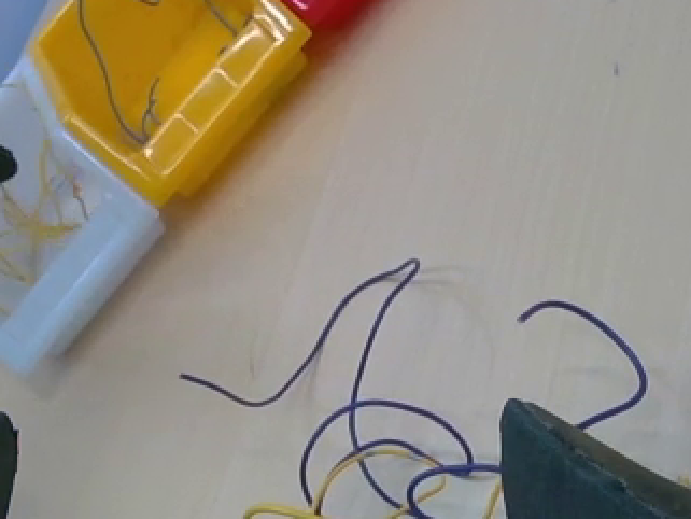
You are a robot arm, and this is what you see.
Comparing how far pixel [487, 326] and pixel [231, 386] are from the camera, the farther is pixel [231, 386].
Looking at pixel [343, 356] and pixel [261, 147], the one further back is pixel [261, 147].
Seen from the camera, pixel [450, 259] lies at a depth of 33.2 cm.
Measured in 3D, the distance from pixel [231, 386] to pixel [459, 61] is 17.6 cm.
